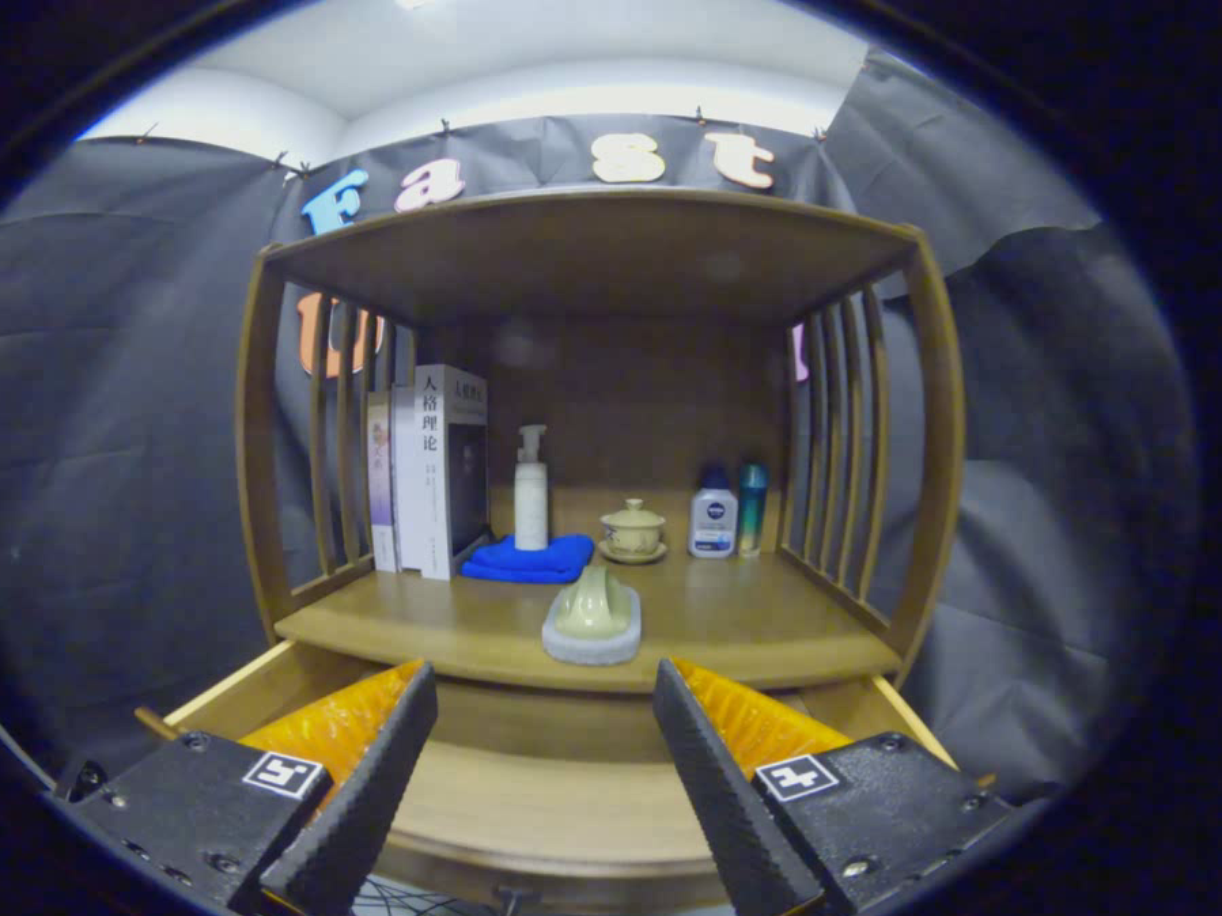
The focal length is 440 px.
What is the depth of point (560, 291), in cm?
44.3
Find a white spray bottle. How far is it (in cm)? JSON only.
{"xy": [528, 473], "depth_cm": 56.5}
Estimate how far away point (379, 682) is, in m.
0.120
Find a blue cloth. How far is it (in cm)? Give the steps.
Position in the image: (552, 566)
Edges: (470, 558), (590, 558)
Size in pixels = 590 − 470 = 120 px
Real size ≈ 13.7 cm
Distance = focal length × real size ÷ size in pixels = 440 × 13.7 ÷ 120 = 50.2 cm
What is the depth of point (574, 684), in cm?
27.3
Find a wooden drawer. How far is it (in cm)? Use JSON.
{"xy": [547, 810], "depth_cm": 24.6}
